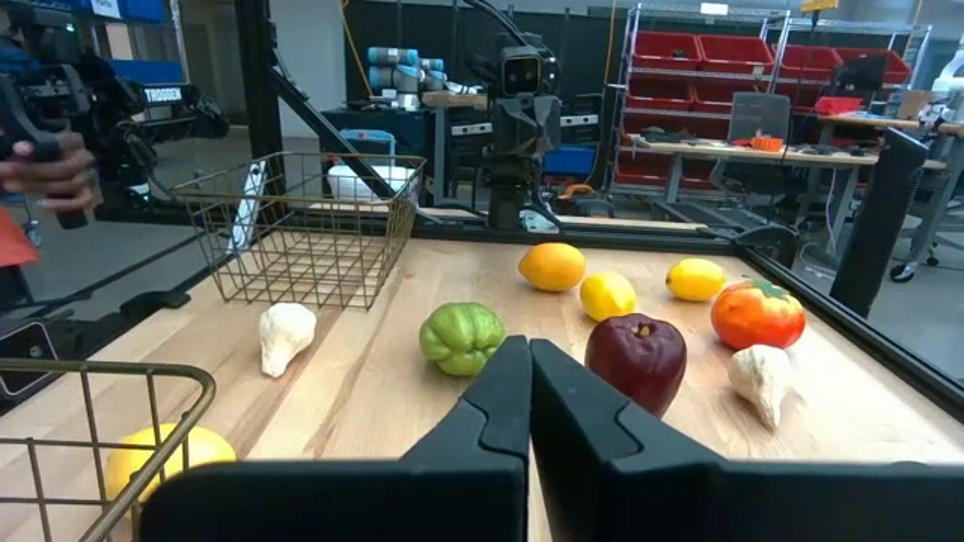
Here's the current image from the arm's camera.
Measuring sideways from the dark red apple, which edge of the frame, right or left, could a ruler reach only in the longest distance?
Left

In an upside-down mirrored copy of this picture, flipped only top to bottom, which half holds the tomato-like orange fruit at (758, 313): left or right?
Right

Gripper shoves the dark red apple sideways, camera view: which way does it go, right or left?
Right

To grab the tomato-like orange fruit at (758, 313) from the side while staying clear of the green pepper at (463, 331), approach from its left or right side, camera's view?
Right

